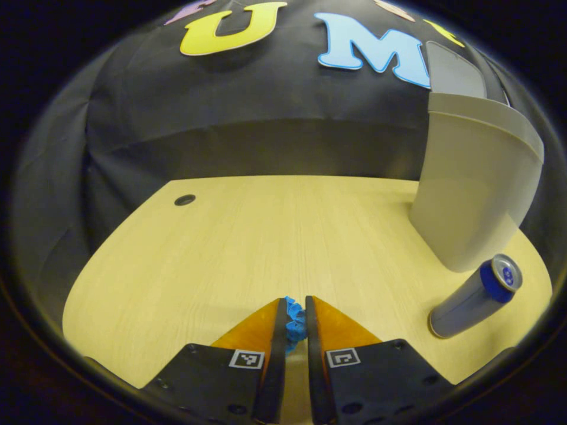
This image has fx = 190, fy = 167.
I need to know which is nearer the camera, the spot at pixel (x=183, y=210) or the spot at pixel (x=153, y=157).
I'd say the spot at pixel (x=183, y=210).
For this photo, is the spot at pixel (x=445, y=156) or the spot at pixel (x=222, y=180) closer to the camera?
Looks like the spot at pixel (x=445, y=156).
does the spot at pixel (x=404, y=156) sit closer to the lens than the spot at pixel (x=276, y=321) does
No.
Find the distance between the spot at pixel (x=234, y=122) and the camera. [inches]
17.8 in or so.
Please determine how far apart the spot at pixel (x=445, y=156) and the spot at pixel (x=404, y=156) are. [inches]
The distance is about 11.6 in.
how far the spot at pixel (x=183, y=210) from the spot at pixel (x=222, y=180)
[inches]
It's about 7.2 in.
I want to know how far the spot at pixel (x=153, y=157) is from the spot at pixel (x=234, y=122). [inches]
Somewhere around 12.5 in.
